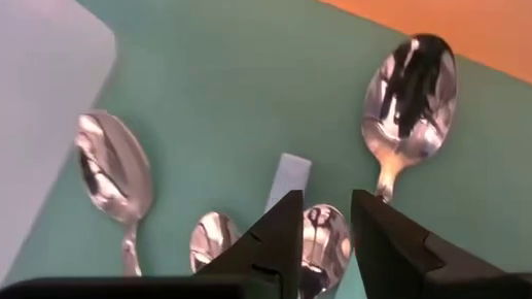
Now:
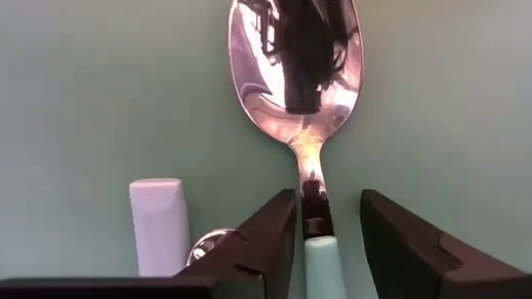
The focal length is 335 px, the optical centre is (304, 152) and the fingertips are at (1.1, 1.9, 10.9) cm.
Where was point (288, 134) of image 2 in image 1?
[384, 153]
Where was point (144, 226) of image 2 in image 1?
[281, 180]
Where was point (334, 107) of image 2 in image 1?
[422, 141]
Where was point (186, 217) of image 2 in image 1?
[305, 188]
